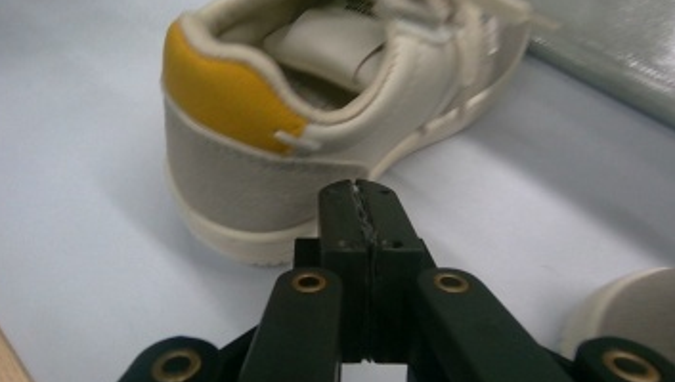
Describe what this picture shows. A black two-fingered gripper with its jaws closed is in front of a cream and grey shoe with a yellow heel collar, on a pale surface with part of another pale object at the right.
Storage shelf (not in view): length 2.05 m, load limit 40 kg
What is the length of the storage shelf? 2.05 m
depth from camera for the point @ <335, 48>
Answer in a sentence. Along the camera's viewing axis, the point @ <335, 48> is 12.5 centimeters out.
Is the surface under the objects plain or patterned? Plain, with no pattern
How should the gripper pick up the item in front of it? Pinch the rim of its opening gently
